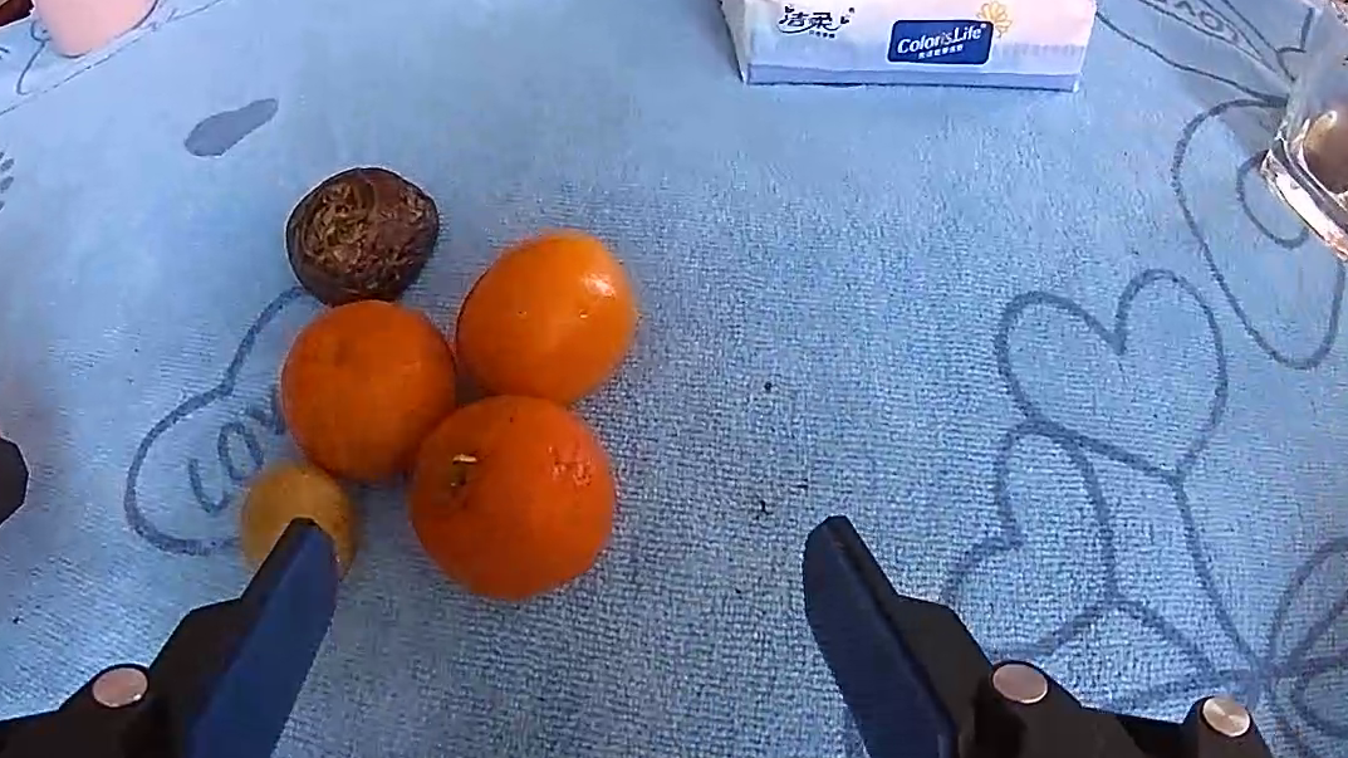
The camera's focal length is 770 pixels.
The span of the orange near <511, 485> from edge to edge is 3.7cm.
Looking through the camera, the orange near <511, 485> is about 13.0cm away.
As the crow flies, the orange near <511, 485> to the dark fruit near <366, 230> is 8.3cm.
